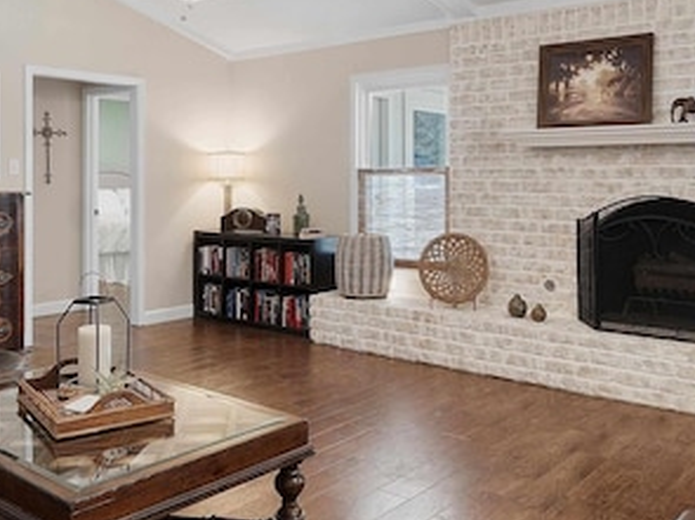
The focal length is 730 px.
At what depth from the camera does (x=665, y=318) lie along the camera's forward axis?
179 inches

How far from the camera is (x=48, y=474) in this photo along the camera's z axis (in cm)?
194

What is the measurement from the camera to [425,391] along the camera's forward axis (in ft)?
14.6

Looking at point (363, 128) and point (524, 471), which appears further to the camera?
point (363, 128)

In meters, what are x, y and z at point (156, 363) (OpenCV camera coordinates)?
(-1.28, 0.67, 5.11)

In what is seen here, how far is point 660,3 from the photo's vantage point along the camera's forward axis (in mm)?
4364

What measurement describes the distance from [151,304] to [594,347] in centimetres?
376

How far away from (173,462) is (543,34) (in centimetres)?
398

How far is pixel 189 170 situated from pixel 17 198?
6.32 feet

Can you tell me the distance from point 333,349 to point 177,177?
2.22 m

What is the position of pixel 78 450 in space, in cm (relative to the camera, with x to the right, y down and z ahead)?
(-73, 50, 209)

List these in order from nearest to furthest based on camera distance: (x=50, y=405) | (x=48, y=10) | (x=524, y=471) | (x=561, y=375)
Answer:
(x=50, y=405), (x=524, y=471), (x=561, y=375), (x=48, y=10)

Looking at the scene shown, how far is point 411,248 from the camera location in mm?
5947

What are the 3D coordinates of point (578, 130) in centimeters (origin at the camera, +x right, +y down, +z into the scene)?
(148, -84, 459)

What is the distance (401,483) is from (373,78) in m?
3.66

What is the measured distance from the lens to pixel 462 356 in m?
4.97

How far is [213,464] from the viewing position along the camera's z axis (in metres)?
2.10

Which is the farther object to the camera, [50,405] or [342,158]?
[342,158]

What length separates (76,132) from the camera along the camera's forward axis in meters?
6.83

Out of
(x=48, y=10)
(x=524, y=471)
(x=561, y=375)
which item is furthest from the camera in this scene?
(x=48, y=10)

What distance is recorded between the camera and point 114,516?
187cm

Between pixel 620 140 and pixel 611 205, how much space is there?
17.7 inches

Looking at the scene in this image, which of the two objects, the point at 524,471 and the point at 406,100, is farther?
the point at 406,100
